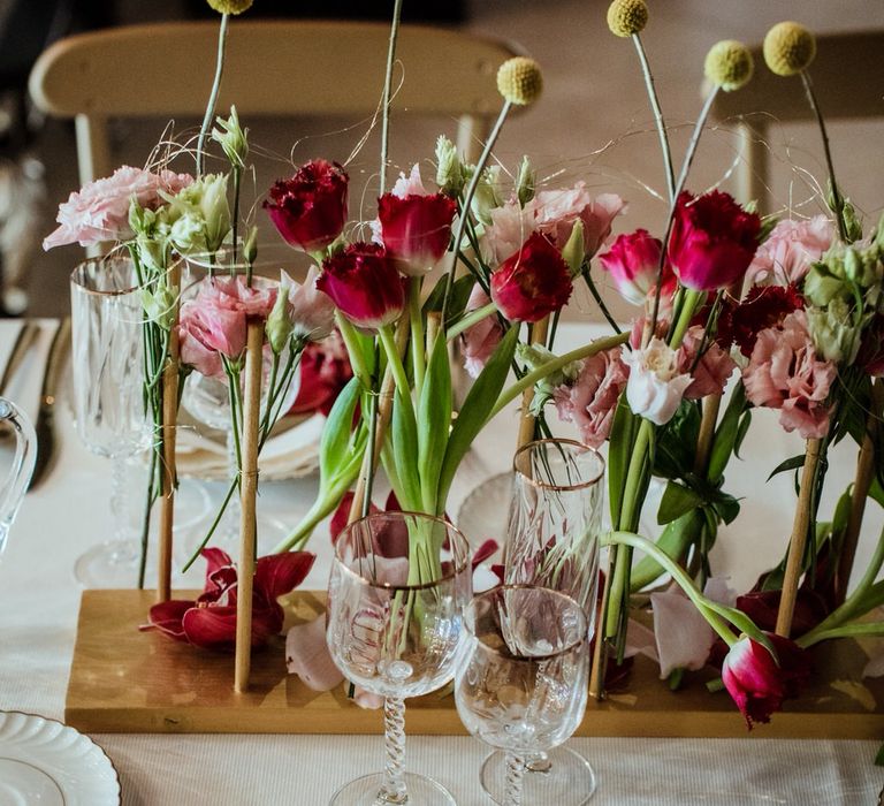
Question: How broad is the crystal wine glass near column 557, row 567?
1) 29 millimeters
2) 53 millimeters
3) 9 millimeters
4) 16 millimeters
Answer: 2)

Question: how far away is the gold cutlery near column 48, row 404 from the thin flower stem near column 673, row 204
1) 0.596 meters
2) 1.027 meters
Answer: 1)

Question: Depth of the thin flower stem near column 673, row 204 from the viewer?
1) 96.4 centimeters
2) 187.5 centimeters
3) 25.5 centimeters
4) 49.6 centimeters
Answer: 1)

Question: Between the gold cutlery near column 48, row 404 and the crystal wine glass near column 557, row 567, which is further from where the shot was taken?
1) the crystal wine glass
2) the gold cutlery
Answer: 2)

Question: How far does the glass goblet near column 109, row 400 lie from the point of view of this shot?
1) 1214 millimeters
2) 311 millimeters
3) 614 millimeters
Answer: 1)

